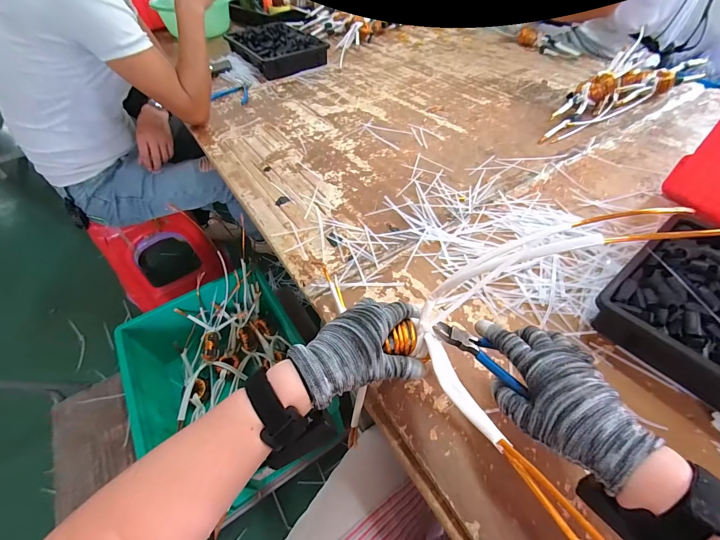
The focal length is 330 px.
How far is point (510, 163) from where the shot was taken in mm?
700

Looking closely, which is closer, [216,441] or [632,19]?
[216,441]

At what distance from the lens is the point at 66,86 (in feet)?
2.62

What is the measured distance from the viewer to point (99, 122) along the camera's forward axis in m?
0.89

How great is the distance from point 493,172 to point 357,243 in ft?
1.11

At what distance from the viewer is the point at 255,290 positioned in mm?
1067

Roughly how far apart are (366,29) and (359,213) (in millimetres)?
1072

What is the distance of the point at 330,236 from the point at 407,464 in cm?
35.9

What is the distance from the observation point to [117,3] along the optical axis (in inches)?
26.15

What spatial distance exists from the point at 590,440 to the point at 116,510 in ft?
1.18

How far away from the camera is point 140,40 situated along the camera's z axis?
2.348ft

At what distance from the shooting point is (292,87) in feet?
3.34

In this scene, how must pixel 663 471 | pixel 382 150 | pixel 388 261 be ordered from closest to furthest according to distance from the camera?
pixel 663 471 < pixel 388 261 < pixel 382 150

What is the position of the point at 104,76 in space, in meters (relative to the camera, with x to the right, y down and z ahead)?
(-0.660, -0.499, 0.852)

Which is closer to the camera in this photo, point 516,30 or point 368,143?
point 368,143

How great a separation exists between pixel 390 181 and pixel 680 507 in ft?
1.94

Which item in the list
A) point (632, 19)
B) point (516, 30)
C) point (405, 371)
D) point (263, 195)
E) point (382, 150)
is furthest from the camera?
point (516, 30)

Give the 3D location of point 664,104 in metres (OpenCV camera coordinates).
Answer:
(0.763, -0.415, 0.826)

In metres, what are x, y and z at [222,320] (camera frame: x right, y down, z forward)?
(-0.434, 0.160, 1.042)

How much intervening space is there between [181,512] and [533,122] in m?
0.96

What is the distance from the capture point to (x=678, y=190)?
1.895ft

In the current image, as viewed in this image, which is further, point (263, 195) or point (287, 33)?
point (287, 33)

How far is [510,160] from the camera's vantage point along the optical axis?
27.78 inches
